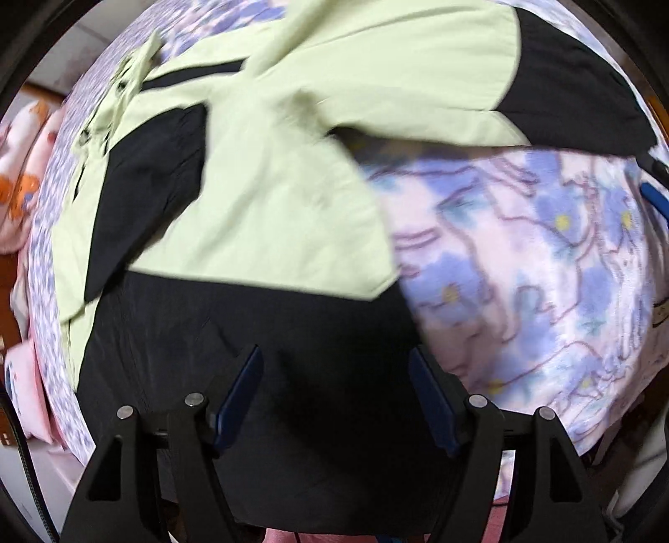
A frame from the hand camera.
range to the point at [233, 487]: 19.0 cm
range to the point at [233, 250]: 18.1 cm
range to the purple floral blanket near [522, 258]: 14.3 cm
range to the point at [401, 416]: 15.6 cm
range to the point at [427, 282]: 16.0 cm
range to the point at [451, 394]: 7.5 cm
